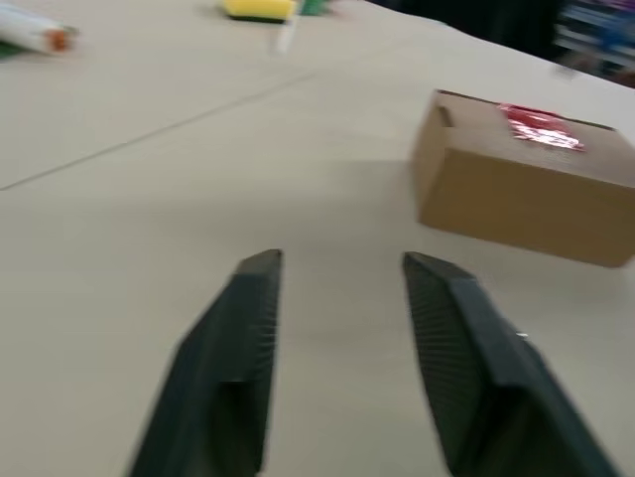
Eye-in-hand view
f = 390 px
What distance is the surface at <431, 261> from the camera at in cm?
9.7 cm.

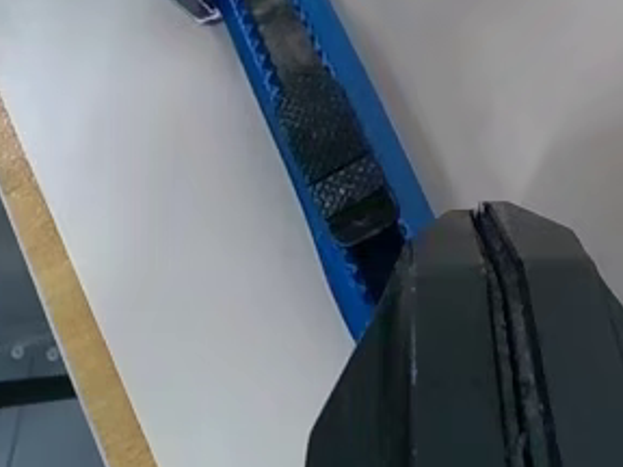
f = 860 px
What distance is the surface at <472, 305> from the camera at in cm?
7.0 cm.

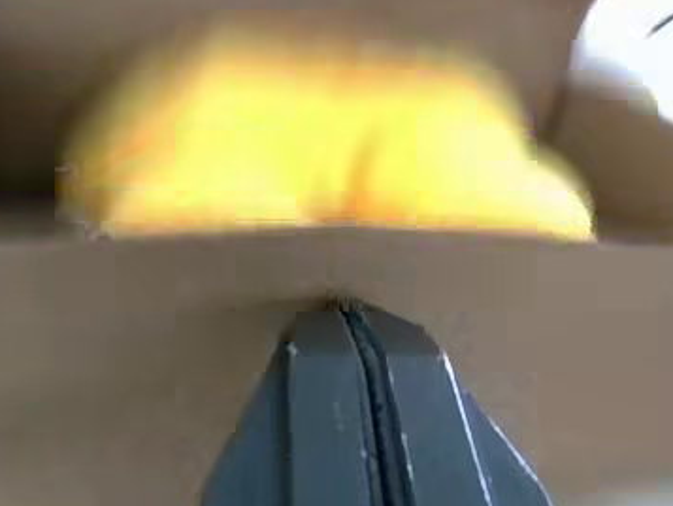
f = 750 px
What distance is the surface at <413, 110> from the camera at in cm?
15.7 cm.

